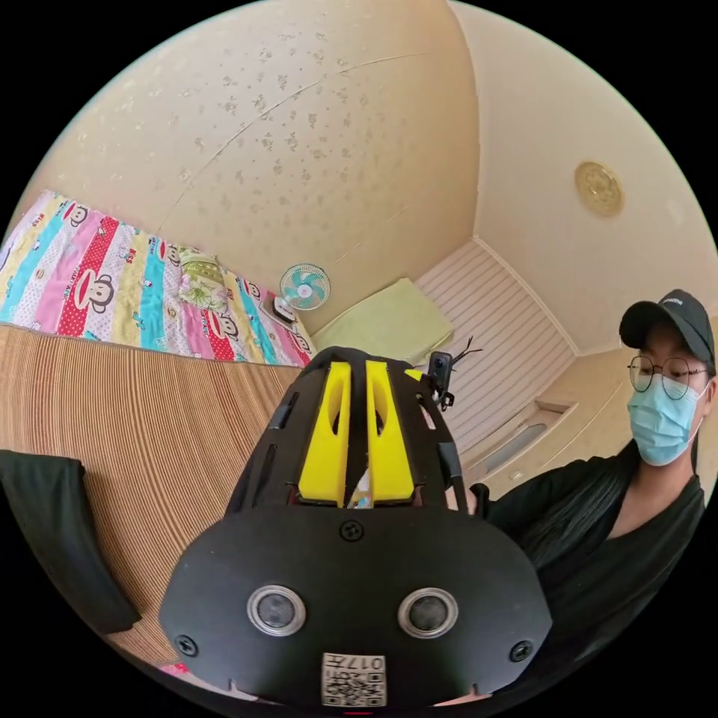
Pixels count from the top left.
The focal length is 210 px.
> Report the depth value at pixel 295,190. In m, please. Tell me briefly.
Around 0.99 m.
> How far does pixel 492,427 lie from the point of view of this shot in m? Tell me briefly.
Approximately 2.35 m.
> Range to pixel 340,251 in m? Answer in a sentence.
Its depth is about 1.65 m.
